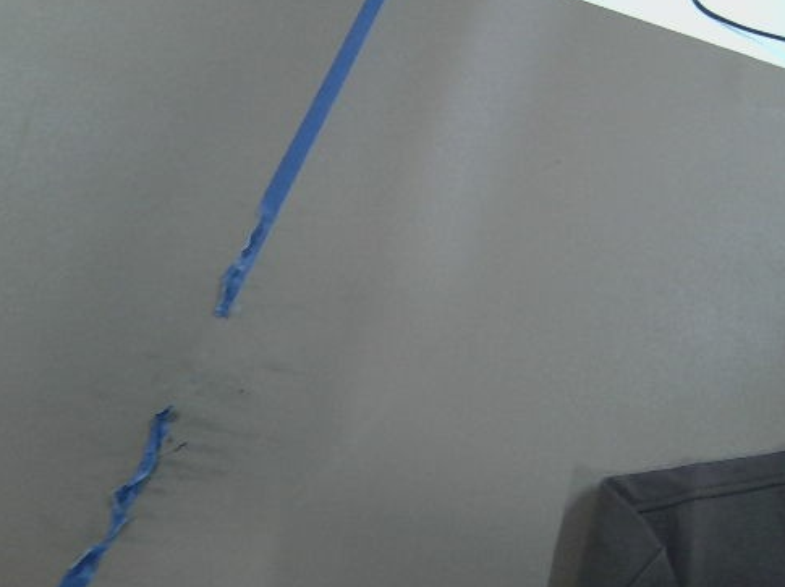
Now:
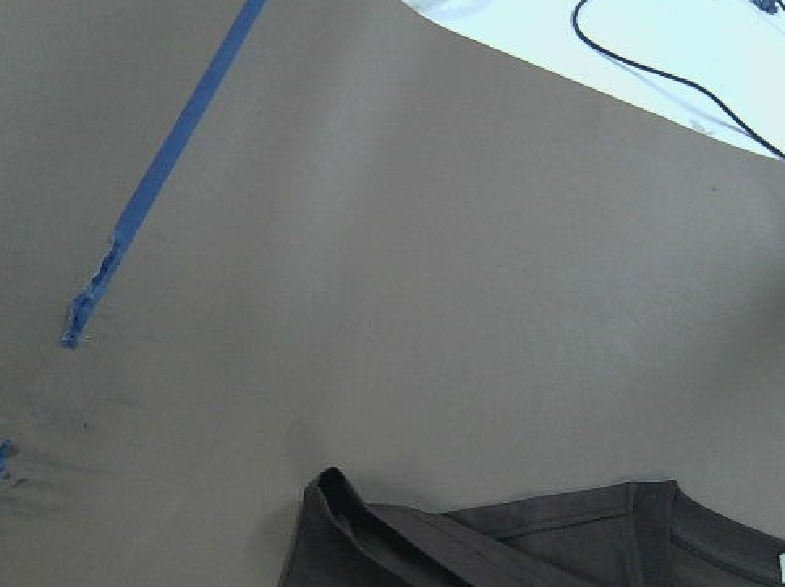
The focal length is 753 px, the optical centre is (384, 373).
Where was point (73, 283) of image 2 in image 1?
[224, 256]
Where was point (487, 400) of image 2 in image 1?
[638, 365]
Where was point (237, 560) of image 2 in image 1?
[392, 523]
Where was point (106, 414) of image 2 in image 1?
[260, 381]
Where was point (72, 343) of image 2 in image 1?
[225, 313]
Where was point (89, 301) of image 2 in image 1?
[240, 273]
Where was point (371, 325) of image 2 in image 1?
[514, 292]
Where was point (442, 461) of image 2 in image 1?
[594, 427]
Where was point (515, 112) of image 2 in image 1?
[649, 75]
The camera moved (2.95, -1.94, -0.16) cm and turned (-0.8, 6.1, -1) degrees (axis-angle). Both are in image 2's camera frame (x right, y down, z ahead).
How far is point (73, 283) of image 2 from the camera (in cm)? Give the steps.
Match in image 1: (224, 256)
Lens distortion: small
With the camera's turn undone = (224, 256) rotated by (0.8, -6.1, 1) degrees = (140, 238)
Disparity in x = 140 - 73 = 67 px
Pixels from centre = 140 - 384 = -244 px
Depth = (focal length * move right - pixels from centre * move ahead) / disparity = (753 * 2.95 - (-244) * (-0.16)) / 67 = (2221.35 - 39.04) / 67 = 2182.31 / 67 = 32.6 cm
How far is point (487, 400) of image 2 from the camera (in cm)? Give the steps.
Match in image 1: (638, 365)
Lens distortion: small
With the camera's turn undone = (638, 365) rotated by (0.8, -6.1, 1) degrees = (552, 358)
Disparity in x = 552 - 487 = 65 px
Pixels from centre = 552 - 384 = 168 px
Depth = (focal length * move right - pixels from centre * move ahead) / disparity = (753 * 2.95 - 168 * (-0.16)) / 65 = (2221.35 - (-26.88)) / 65 = 2248.23 / 65 = 34.6 cm
